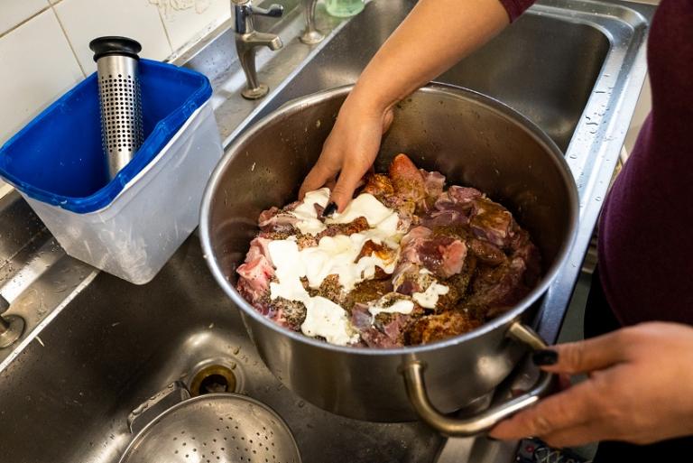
Sanity check: how long is the pile of raw meat really? A rough figure will do. Say it as you would aloud. Answer: Thirteen inches.
Report the depth value at the white yogurt sauce at (333,262). A rough figure will do. Say it as you would aloud. Answer: Thirty-three inches.
Tell me how far it is between the pile of raw meat at (411,265) and the metal mesh strainer at (118,99). A rough figure will do. Say it as you would aloud. Answer: Fifteen inches.
How broad is the white yogurt sauce at (333,262)? A rough figure will do. Say it as you would aloud. Answer: Seven inches.
